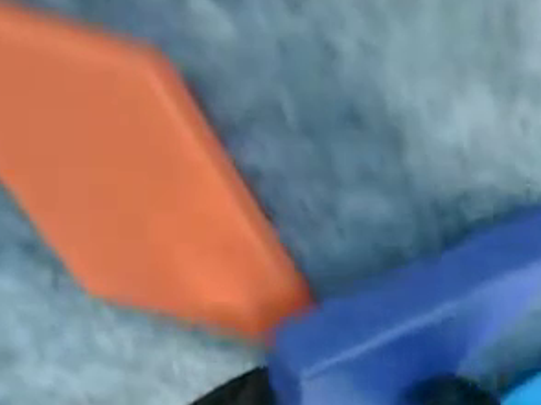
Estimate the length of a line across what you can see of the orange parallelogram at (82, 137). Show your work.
Actual size ≈ 2.7 cm
Edge pixels: (11, 191), (173, 70)
Size in the image = √((173 - 11)² + (191 - 70)²) = 202 px
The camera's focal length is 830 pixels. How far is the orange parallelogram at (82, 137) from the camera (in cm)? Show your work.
Distance = focal length × actual size / size in the image = 830 × 2.7 / 202 = 11.1 cm
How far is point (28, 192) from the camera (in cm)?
10.8
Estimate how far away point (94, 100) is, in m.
0.102
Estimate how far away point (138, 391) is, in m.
0.131
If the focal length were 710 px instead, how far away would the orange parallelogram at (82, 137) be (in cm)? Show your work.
Distance = focal length × actual size / size in the image = 710 × 2.7 / 202 = 9.5 cm
